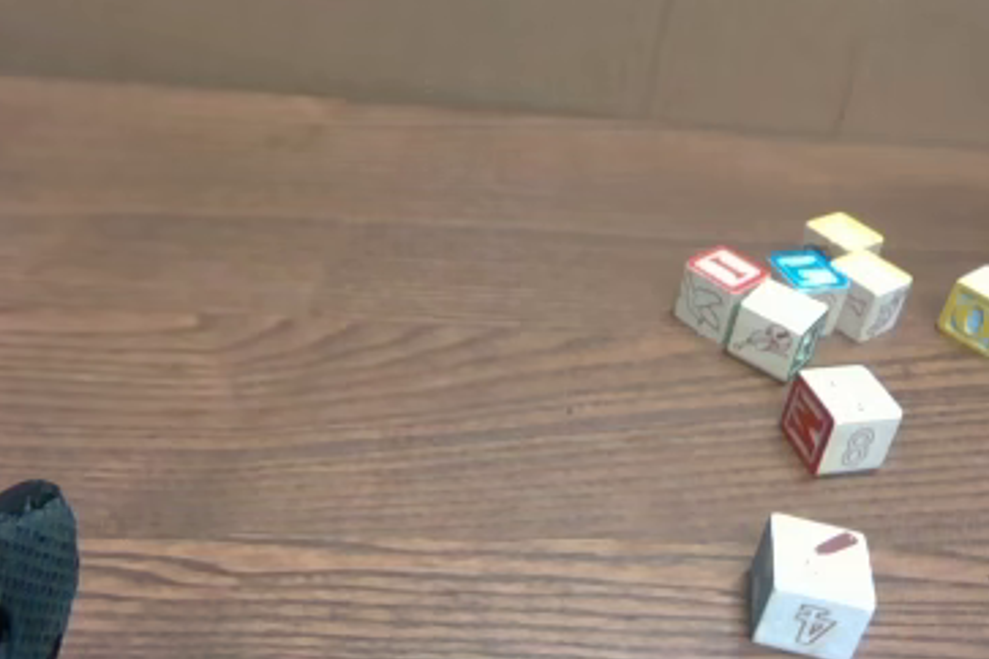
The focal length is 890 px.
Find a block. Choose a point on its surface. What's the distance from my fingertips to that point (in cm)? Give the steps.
Where the fingertips would meet: pixel (516, 533), depth: about 9.5 cm
Block: pixel (813, 597), depth: about 26.3 cm
Forward = object depth - fingertip depth = 26.3 - 9.5 = 16.8 cm
Right of the fingertips: about 8.7 cm
Down from the fingertips: about 7.9 cm
Total distance = sqrt(forward^2 + right^2 + down^2) = sqrt(16.8^2 + 8.7^2 + 7.9^2) = 20.5 cm
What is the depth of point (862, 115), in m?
0.649
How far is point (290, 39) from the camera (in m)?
0.593
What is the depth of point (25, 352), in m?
0.351
